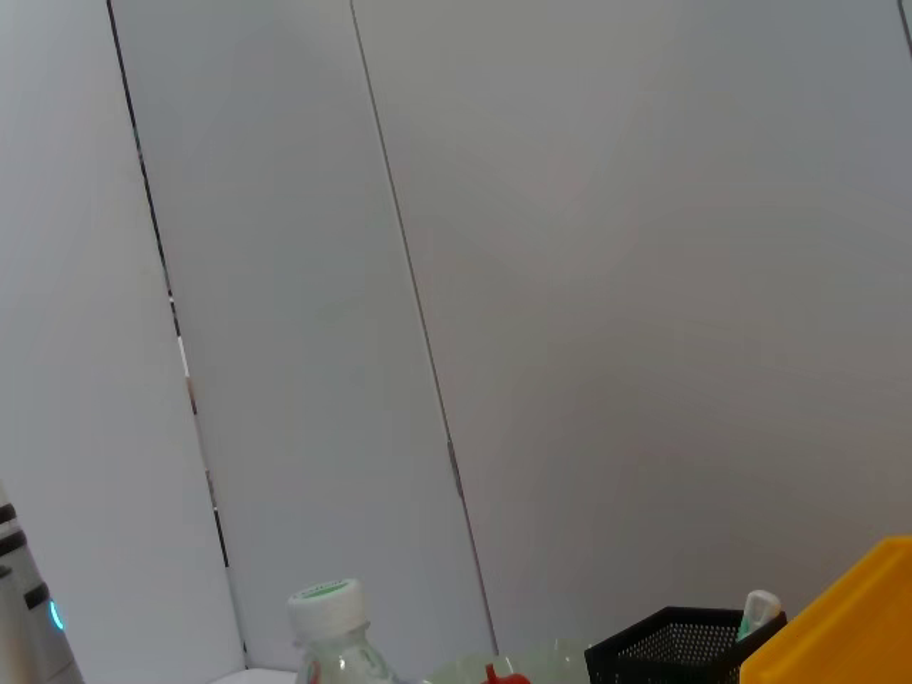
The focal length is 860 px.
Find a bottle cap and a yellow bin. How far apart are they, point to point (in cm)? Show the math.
Bottle cap: pixel (324, 612), depth ≈ 35.8 cm
Yellow bin: pixel (852, 634), depth ≈ 38.7 cm
Gap across the image ≈ 23.1 cm
Depth gap = 38.7 − 35.8 = 2.9 cm
Total distance = √(gap across the image² + depth gap²) = √(23.1² + 2.9²) = 23.3 cm
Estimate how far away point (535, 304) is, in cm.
64.6
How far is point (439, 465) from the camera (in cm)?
74.0
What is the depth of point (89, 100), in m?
0.992
